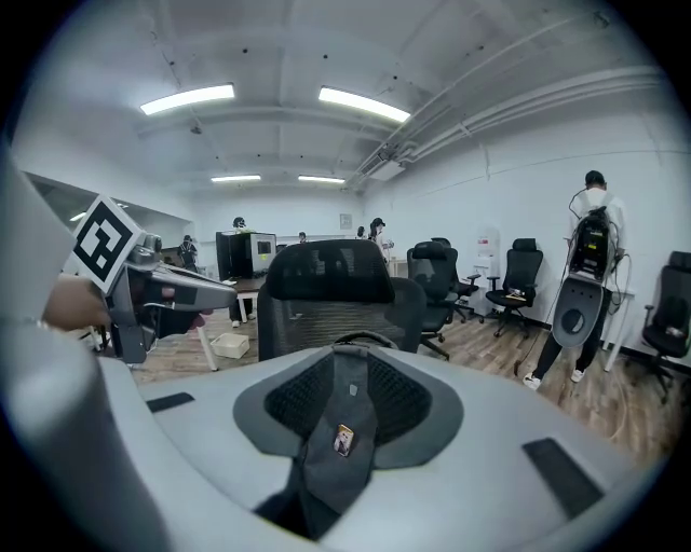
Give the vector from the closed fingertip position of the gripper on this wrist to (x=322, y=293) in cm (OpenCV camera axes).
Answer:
(-6.6, 1.6, 37.1)

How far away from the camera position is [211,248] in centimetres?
451.4

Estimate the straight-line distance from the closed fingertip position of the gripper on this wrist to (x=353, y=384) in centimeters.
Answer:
28.3

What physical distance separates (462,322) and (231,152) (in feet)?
20.36

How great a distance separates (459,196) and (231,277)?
383.2cm

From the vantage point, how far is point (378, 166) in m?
3.73

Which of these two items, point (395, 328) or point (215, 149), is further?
point (215, 149)

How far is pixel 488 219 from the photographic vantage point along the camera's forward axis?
2.09 metres

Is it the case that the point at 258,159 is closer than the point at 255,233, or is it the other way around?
the point at 255,233

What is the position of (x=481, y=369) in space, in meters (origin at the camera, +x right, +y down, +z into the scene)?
(1.227, 0.905, 1.108)

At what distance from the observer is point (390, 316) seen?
42.8 centimetres

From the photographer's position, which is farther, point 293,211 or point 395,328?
point 293,211

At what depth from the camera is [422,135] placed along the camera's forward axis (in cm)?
268.9

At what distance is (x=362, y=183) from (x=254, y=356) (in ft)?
21.17

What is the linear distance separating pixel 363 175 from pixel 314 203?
2032mm

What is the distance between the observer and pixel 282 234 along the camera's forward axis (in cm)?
532.3

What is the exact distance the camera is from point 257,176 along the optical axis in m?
3.70

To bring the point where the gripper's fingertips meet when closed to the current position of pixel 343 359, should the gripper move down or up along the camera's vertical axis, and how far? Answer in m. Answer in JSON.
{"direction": "down", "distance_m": 0.152}

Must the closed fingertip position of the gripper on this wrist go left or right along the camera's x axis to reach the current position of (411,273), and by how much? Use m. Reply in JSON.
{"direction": "right", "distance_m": 0.737}

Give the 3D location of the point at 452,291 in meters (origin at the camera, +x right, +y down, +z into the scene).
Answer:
(1.447, 0.287, 1.995)

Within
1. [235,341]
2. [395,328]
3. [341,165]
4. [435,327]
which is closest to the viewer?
[395,328]

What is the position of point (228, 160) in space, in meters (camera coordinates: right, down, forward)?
(-3.368, -3.149, 3.498)

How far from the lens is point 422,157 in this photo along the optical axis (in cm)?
323.4

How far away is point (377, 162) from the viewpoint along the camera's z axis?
354.7cm

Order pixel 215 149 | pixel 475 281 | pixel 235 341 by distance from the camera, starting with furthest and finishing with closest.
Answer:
pixel 215 149
pixel 475 281
pixel 235 341

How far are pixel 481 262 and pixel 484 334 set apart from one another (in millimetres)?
1118

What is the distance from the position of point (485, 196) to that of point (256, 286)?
3.46m
